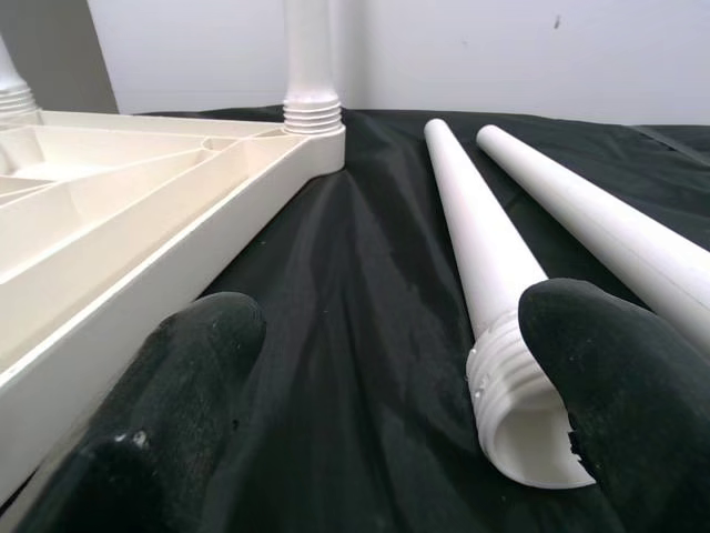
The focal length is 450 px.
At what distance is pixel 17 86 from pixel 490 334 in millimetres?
480

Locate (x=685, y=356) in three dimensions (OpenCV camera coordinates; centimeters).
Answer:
(4.7, 1.4, 6.4)

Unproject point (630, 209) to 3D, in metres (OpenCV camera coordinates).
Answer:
(0.127, -0.024, 0.207)

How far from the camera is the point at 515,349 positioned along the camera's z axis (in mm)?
116

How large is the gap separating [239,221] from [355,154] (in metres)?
0.194

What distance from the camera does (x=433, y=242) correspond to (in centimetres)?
24.5

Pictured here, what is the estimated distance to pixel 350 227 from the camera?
0.907 ft

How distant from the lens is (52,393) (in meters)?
0.123

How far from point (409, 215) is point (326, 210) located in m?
0.055

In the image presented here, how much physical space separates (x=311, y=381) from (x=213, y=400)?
0.088 meters

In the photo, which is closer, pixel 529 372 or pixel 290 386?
pixel 529 372

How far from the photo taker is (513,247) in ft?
0.584

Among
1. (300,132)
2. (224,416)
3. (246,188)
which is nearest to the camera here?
(224,416)

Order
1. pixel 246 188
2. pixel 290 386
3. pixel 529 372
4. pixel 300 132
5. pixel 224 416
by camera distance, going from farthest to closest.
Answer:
pixel 300 132 > pixel 246 188 > pixel 290 386 > pixel 529 372 > pixel 224 416

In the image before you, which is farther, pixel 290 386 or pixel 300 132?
pixel 300 132

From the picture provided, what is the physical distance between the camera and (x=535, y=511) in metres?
0.110

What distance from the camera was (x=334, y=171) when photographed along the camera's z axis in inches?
14.28

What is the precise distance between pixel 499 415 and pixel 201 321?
0.077m

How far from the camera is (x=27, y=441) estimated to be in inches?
4.65

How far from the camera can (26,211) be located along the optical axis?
22.2 cm

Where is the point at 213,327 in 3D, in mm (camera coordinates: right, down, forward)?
(-25, 12, 79)

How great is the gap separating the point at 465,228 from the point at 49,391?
6.43 inches

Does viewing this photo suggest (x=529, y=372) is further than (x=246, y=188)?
No
